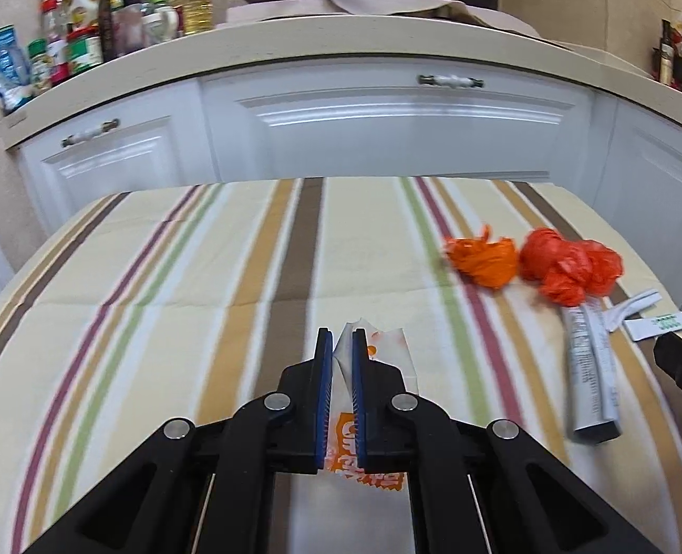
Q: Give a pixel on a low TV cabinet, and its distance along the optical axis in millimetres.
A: not in the image
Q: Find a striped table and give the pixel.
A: (x=158, y=299)
